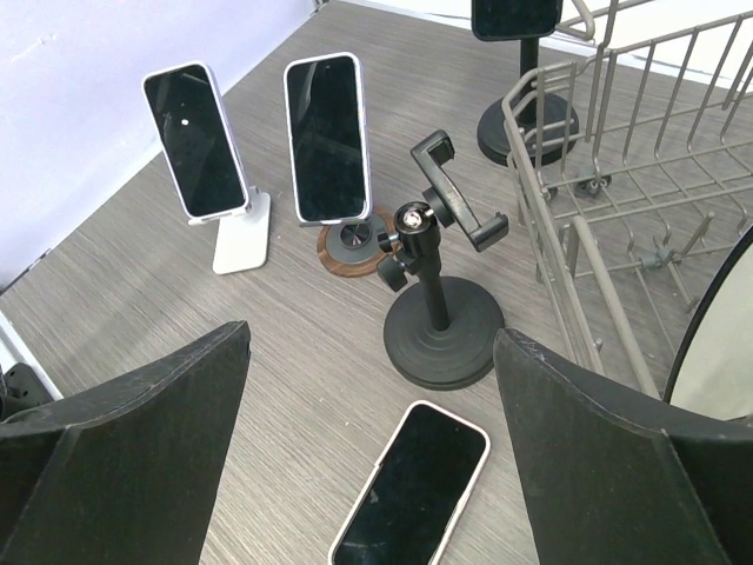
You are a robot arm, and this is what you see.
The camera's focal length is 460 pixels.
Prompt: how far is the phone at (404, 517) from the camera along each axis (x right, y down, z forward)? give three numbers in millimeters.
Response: (20, 182, 354)

